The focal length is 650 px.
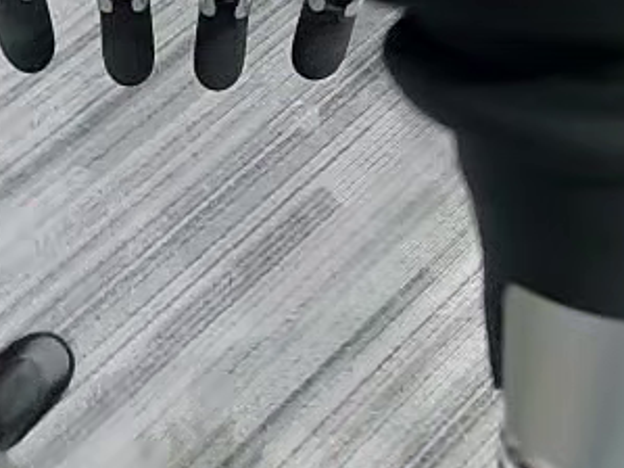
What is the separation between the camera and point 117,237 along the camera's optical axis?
592 millimetres

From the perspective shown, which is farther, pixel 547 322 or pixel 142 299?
pixel 142 299

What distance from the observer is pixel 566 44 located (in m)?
0.095

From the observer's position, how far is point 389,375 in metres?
0.658

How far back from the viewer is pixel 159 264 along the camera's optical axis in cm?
60.1

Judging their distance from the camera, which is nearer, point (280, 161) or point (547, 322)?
point (547, 322)

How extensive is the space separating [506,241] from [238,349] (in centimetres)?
51.0

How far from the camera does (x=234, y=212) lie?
24.82 inches

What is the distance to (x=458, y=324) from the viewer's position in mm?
689

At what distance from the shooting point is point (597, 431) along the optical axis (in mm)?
150

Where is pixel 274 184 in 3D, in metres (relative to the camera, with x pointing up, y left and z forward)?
(0.049, 0.039, 0.647)

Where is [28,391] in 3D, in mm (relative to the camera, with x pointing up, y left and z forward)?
(-137, 245, 536)

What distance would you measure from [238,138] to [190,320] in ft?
0.609

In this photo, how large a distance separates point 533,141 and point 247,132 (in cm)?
55.7

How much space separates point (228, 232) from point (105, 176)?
13.0 centimetres

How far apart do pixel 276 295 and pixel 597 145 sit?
542 millimetres

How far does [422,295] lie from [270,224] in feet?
0.562

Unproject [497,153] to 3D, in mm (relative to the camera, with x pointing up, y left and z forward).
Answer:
(13, -30, 112)

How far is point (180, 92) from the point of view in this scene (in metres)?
0.629

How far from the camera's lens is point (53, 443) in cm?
55.5
